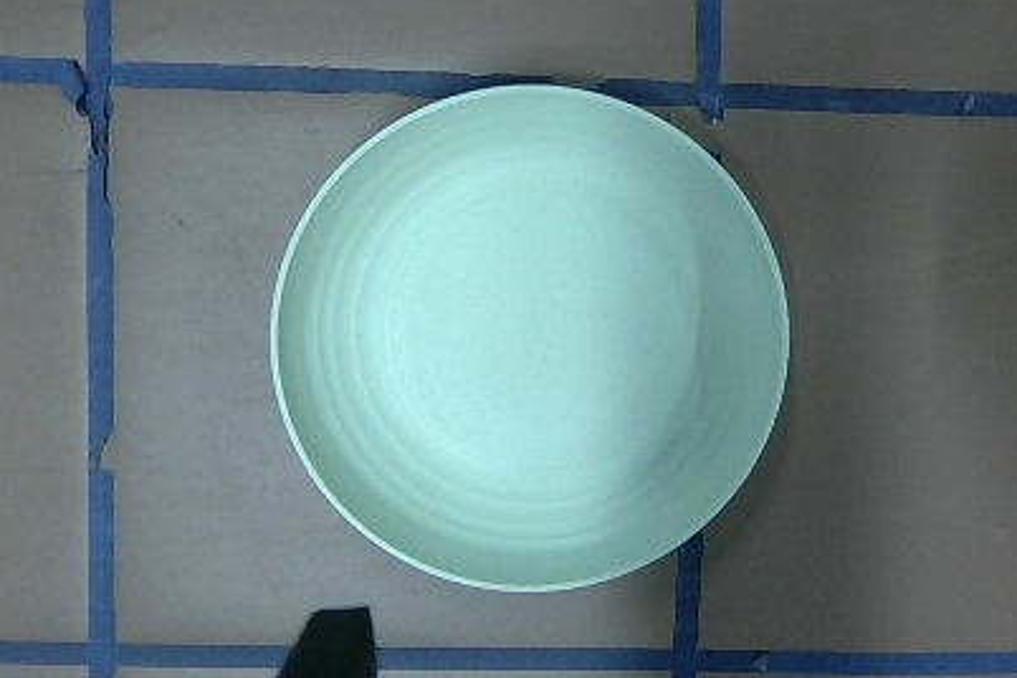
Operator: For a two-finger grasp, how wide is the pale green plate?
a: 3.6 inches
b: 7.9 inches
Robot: b
